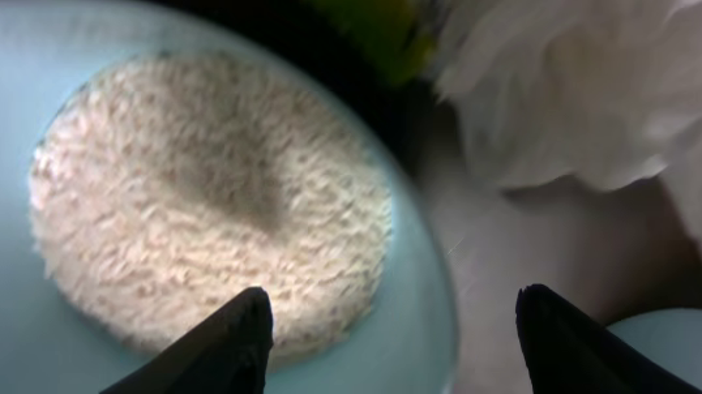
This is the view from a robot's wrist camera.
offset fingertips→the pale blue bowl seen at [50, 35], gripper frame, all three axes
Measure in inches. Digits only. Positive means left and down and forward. (2.7, -2.3, 0.7)
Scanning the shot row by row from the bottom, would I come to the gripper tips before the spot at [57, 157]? yes
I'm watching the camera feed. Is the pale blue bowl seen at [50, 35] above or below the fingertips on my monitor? above
